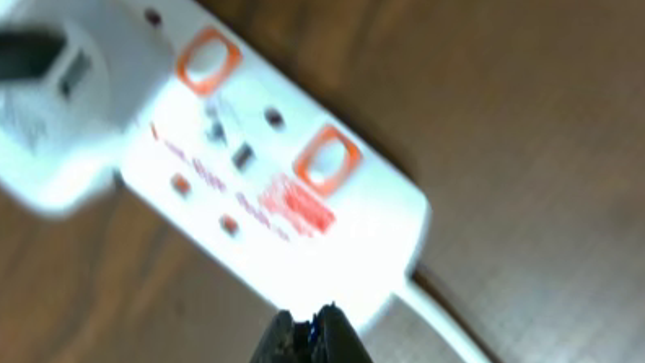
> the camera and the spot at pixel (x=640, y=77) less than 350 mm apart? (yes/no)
Yes.
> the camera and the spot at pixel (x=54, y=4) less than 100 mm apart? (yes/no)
No.
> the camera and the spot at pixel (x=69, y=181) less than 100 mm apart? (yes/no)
No.
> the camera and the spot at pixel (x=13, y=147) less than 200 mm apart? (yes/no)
Yes.
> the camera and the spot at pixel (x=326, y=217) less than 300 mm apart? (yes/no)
Yes.
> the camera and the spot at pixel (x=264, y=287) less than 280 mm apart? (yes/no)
Yes.
